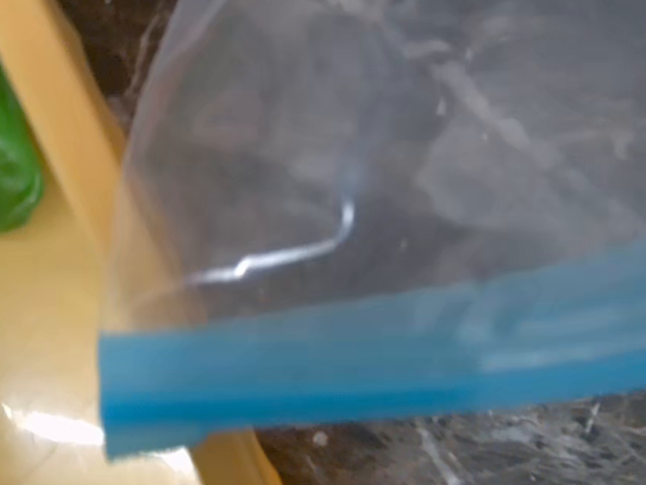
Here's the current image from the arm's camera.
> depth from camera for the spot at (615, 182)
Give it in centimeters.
14.3 cm
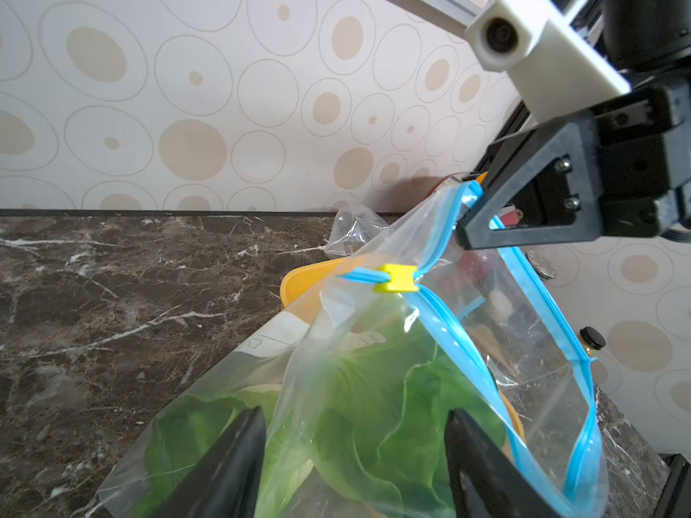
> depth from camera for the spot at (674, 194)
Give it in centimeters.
13.9 cm
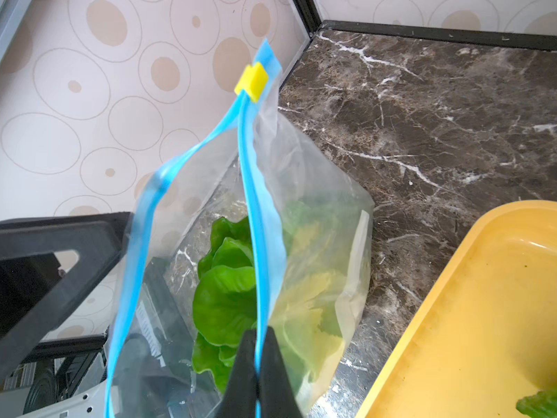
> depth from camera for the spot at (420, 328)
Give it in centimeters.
27.3 cm
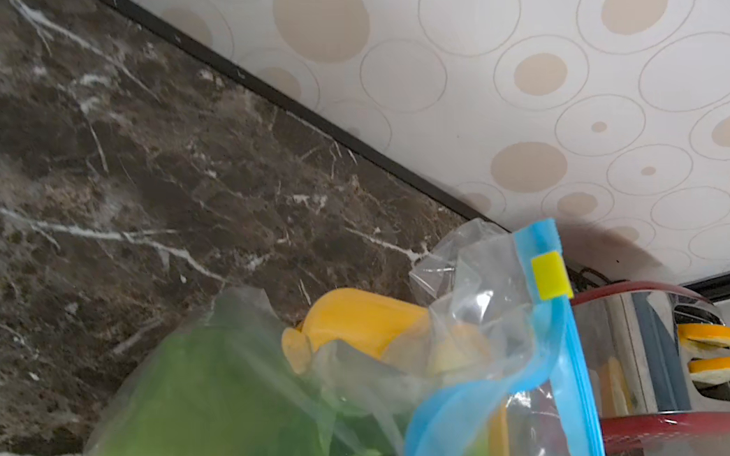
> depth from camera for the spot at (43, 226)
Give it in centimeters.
39.5 cm
